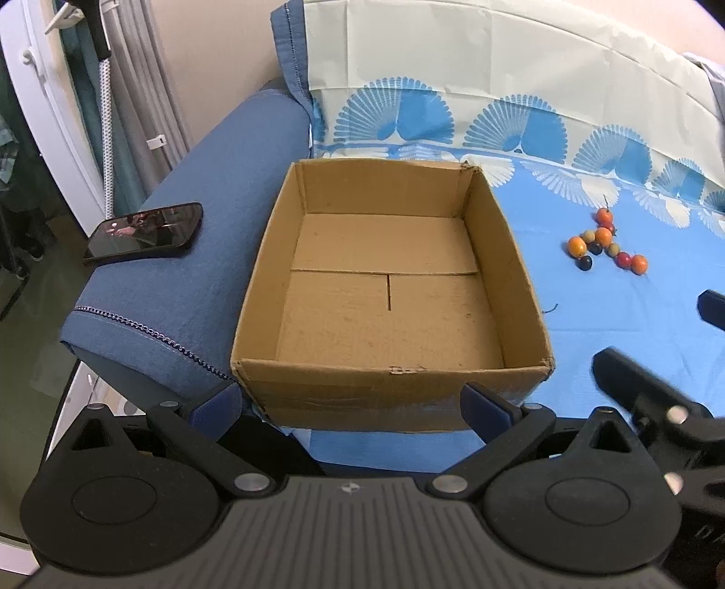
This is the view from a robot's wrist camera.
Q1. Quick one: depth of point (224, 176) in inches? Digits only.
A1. 16.4

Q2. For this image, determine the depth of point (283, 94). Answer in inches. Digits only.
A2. 25.0

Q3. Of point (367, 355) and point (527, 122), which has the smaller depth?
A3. point (367, 355)

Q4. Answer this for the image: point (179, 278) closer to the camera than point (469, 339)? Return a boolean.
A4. True

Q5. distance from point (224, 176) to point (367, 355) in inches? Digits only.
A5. 12.0

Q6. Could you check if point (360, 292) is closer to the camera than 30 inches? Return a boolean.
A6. True

